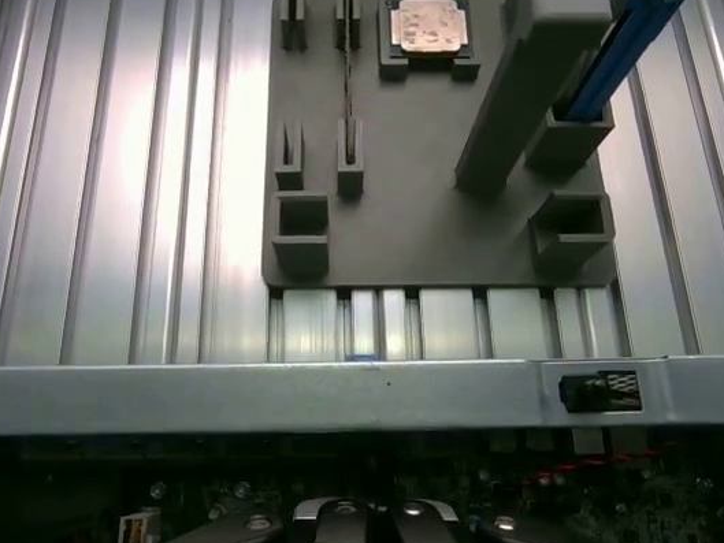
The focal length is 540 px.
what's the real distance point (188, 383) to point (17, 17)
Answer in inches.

~15.3 in

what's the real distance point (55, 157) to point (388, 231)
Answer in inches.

~8.7 in

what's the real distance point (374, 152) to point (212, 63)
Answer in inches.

~5.2 in

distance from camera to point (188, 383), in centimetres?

Looks like 13.0 cm.

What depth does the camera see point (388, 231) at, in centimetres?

Depth: 32.9 cm.

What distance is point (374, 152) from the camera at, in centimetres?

About 34.8 cm.

